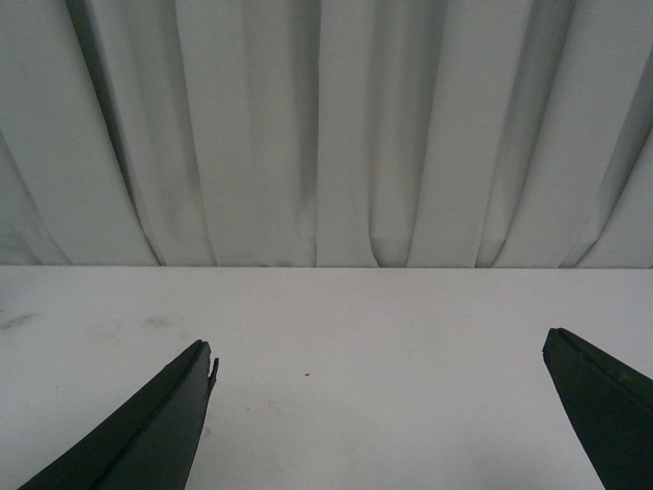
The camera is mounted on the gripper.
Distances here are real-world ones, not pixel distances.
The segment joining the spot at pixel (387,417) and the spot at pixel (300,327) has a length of 6.2 inches.
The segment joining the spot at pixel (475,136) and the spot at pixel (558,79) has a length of 3.9 inches.
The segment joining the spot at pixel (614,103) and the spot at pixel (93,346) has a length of 25.0 inches.
